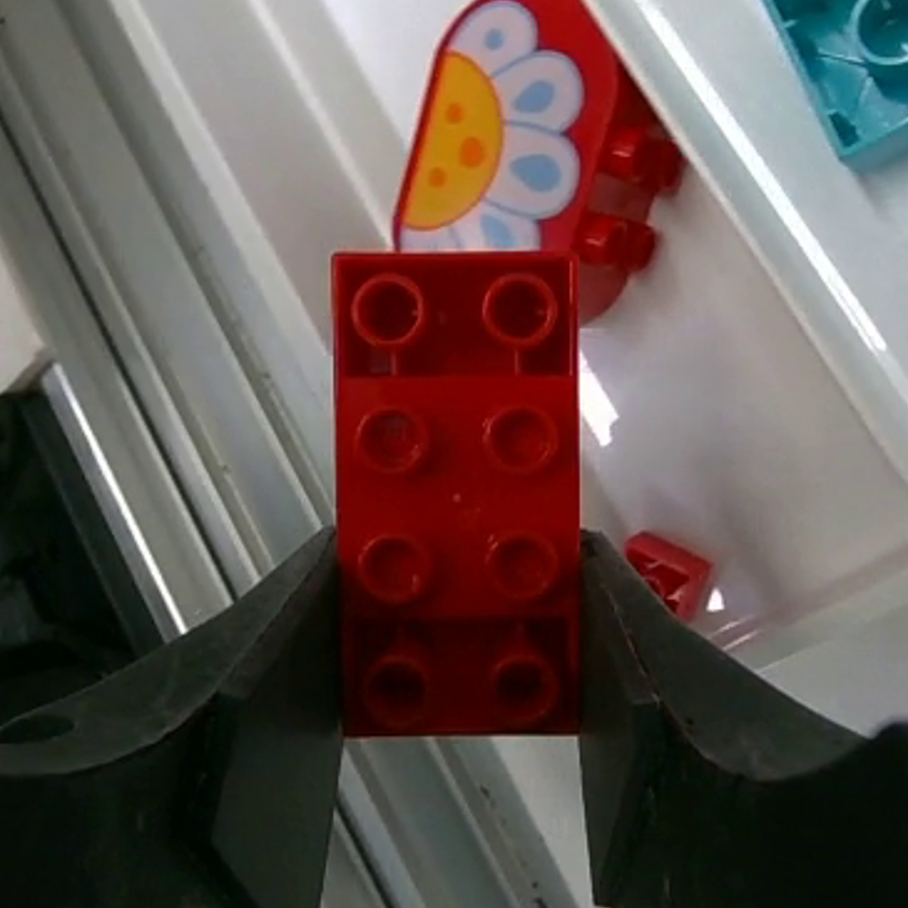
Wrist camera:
Q: From the image, estimate how long the red lego seen at (456, 347) really is. I need it in meters. Leave out the unit.
A: 0.061
Q: How wide does the red lego seen at (456, 347) measure? I need it in meters. Leave out the unit.
A: 0.031
Q: Give the depth of the red lego seen at (456, 347) relative to the camera. I need it in meters. Leave out the unit.
A: 0.126
